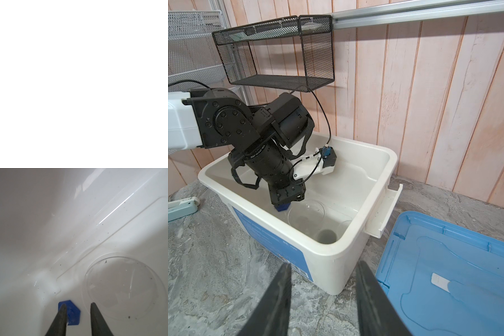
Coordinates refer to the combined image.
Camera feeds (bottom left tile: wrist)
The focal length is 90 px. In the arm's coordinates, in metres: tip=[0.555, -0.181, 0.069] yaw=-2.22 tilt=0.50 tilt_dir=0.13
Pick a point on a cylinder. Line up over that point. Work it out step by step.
Cylinder: at (72, 313)
Going straight down, the gripper lands at: (88, 287)
Error right in the picture: about -0.023 m
Error up in the picture: about -0.040 m
Picture right, in the arm's axes = (cos(yaw), sin(yaw)) = (cos(-2.22), sin(-2.22)) = (-0.605, -0.797)
Picture up, in the arm's axes = (-sin(yaw), cos(yaw)) = (0.797, -0.605)
Move = error right * picture right + error up * picture up = -0.023 * (-0.605, -0.797) + (-0.040) * (0.797, -0.605) = (-0.018, 0.043) m
Target = tip + move = (0.555, -0.181) + (-0.018, 0.043) = (0.537, -0.138) m
Distance to move = sqrt((-0.018)^2 + 0.043^2) = 0.047 m
Lined up to begin with (within 0.02 m)? 0.047 >= 0.02, so no
